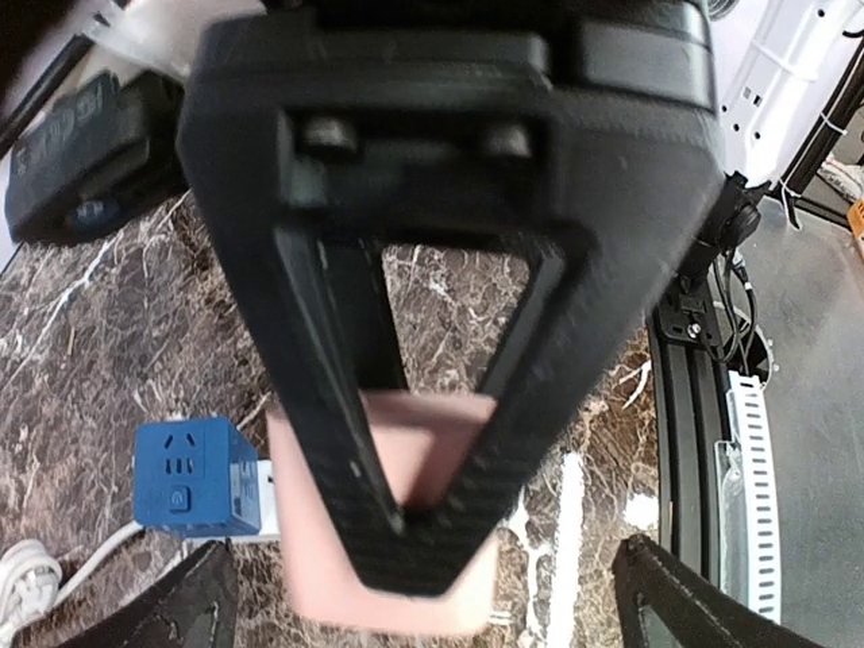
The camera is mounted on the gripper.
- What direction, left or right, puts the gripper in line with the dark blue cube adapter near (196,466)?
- For the dark blue cube adapter near (196,466), it's left.
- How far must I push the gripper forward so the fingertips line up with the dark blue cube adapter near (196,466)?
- Approx. 10.5 centimetres.
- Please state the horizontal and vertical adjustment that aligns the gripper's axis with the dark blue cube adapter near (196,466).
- The sideways and vertical offset from the gripper's axis to the dark blue cube adapter near (196,466) is 12.1 centimetres left and 6.9 centimetres down.
